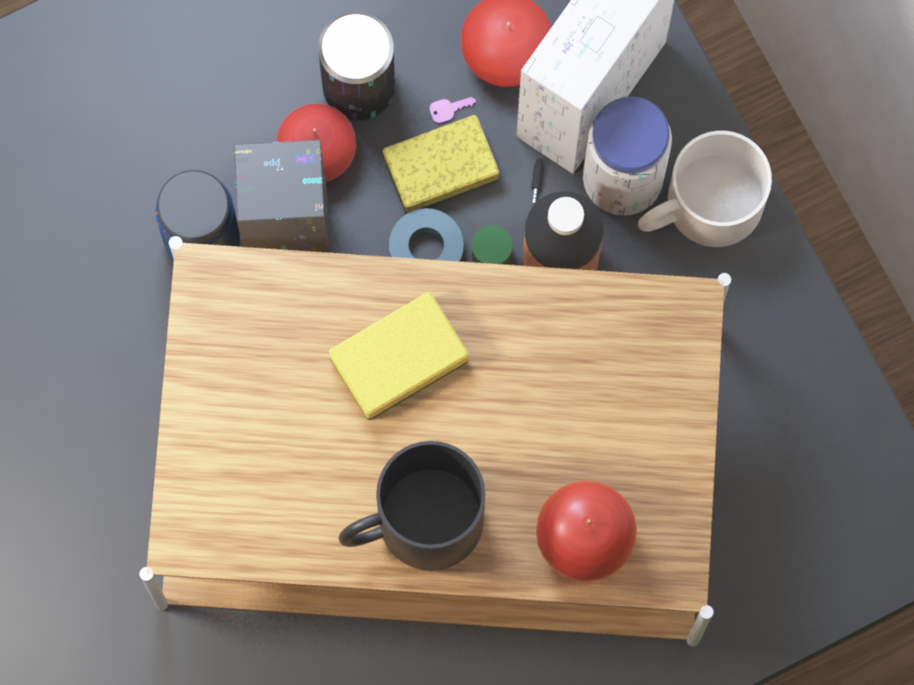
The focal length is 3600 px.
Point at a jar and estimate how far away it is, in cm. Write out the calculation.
Position in the image: (196, 211)
Endpoints: (157, 222), (232, 203)
Size in the image = sqrt((232 - 157)**2 + (222 - 203)**2) = 77 px
Real size ~ 6.7 cm
Depth = focal length * real size / size in the image = 3600 * 6.7 / 77 = 313.2 cm
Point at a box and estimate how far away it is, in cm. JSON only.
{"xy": [586, 71], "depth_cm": 305.8}
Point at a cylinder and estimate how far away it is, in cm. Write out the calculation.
Position in the image: (492, 246)
Endpoints: (471, 243), (512, 246)
Size in the image = sqrt((512 - 471)**2 + (246 - 243)**2) = 41 px
Real size ~ 3.6 cm
Depth = focal length * real size / size in the image = 3600 * 3.6 / 41 = 316.1 cm
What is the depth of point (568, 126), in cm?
312.2
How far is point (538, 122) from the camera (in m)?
3.169
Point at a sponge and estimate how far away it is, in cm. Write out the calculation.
Position in the image: (441, 164)
Endpoints: (393, 182), (488, 147)
Size in the image = sqrt((488 - 393)**2 + (182 - 147)**2) = 101 px
Real size ~ 9.2 cm
Depth = focal length * real size / size in the image = 3600 * 9.2 / 101 = 327.9 cm
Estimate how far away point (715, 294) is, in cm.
305.1
